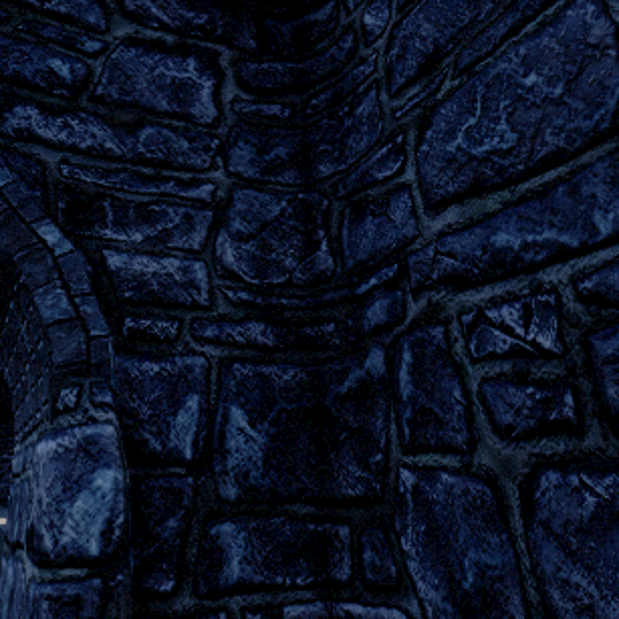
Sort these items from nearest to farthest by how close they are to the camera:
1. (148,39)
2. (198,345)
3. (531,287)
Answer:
(531,287), (198,345), (148,39)

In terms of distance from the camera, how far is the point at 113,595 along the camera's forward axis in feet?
9.74

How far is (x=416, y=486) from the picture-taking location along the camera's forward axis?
3.22 meters

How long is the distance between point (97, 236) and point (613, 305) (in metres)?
2.61

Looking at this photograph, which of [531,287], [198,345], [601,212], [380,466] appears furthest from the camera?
[198,345]

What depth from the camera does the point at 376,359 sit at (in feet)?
11.8

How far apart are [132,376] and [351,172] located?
1.79 metres

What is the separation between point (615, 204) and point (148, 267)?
243 cm

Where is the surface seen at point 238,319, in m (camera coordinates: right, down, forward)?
(-0.44, 0.05, 3.88)

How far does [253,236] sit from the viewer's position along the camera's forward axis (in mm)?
4072

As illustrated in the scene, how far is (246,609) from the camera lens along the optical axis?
3506 millimetres

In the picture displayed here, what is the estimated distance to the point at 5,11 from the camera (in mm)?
3618

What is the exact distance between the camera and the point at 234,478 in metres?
3.64

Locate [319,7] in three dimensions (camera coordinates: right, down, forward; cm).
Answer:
(6, -216, 445)

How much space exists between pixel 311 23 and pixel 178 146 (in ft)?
4.64

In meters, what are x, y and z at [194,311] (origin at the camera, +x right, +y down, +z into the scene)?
(-0.69, 0.00, 3.76)

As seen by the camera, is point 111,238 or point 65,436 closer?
point 65,436

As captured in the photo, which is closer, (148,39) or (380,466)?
(380,466)

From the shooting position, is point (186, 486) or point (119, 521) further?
point (186, 486)

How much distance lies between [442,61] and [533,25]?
59 centimetres

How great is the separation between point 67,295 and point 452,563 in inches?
88.9

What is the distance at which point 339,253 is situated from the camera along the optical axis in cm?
396

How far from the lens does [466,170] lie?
3056mm
